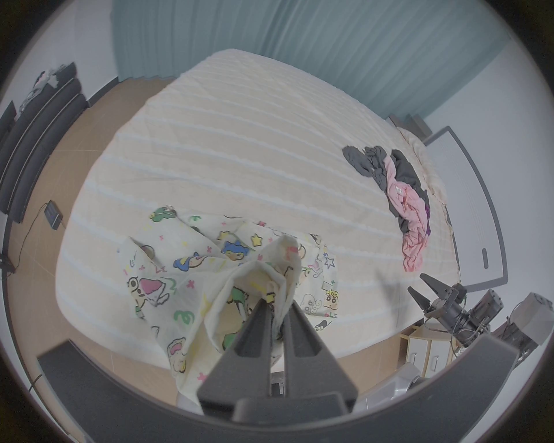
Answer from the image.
Q: If you measured from the camera, how much farther would the point at [359, 171] be than the point at [169, 185] (inches)? Just the number.
A: 8.5
Q: As seen in the photo, which lies farther from the camera: the point at [262, 180] or the point at [387, 110]?
A: point at [387, 110]
Q: Identify whichever of the point at [295, 88] and the point at [385, 288] lies farther from the camera.
A: point at [295, 88]
Q: Quick sanity check: the point at [236, 256] more than 4 inches out from the camera? Return a boolean.
A: true
Q: I'm wondering how far the point at [359, 171] is from the point at [295, 88]. Use inches. Just the number.
A: 19.7
